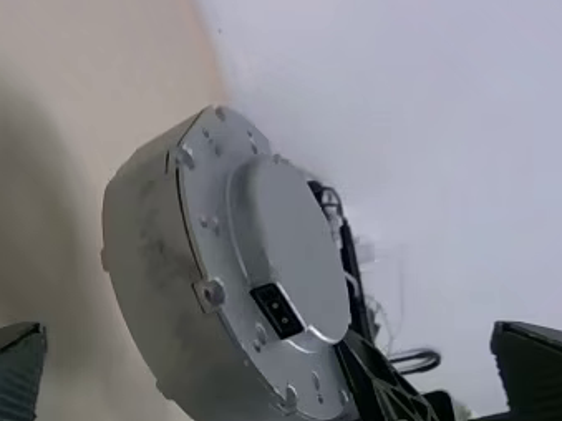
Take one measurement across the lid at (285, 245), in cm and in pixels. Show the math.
Real span ≈ 4.7 cm
Edge pixels: (253, 158), (321, 340)
Span in pixels = √((321 - 253)² + (340 - 158)²) = 194 px
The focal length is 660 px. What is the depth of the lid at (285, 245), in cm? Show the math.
Distance from the camera = focal length · real span / span in pixels = 660 · 4.7 / 194 = 16.0 cm
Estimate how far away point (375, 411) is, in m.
0.176
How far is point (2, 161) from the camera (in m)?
0.210
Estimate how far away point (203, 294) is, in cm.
12.7
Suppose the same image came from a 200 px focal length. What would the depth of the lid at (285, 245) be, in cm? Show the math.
Distance from the camera = focal length · real span / span in pixels = 200 · 4.7 / 194 = 4.8 cm
